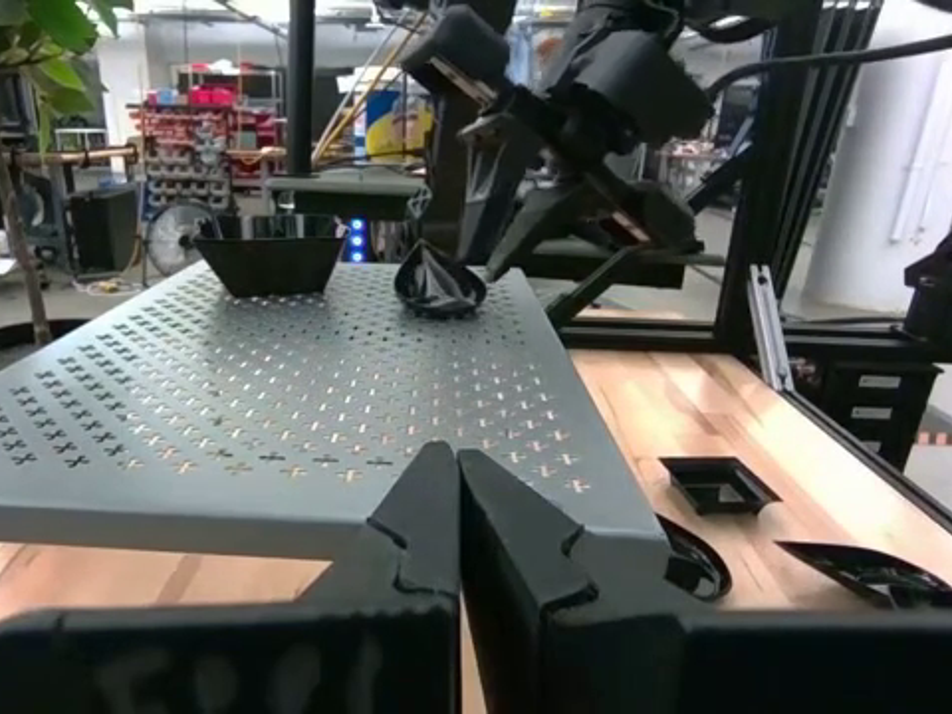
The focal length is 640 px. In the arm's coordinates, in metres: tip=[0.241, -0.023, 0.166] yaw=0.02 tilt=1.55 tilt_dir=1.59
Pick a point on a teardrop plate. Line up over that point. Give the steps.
Teardrop plate: pixel (439, 284)
Spot straight below the gripper: (456, 612)
Error right in the image ≈ 0.007 m (measured parallel to the ground, though from here the point appears left of the landing spot)
Error up in the image ≈ 0.235 m
Image right, in the arm's axes = (cos(yaw), sin(yaw)) = (cos(0.02), sin(0.02)) = (1.000, 0.020)
Image up, in the arm's axes = (-sin(yaw), cos(yaw)) = (-0.020, 1.000)
Move = error right · image right + error up · image up = 0.007 · (1.000, 0.020) + 0.235 · (-0.020, 1.000) = (0.002, 0.235) m
New position = tip + move = (0.241, -0.023) + (0.002, 0.235) = (0.243, 0.212) m
Length of the move = √(0.002² + 0.235²) = 0.235 m
Lined up already (within 0.02 m)? 0.235 ≥ 0.02, so no
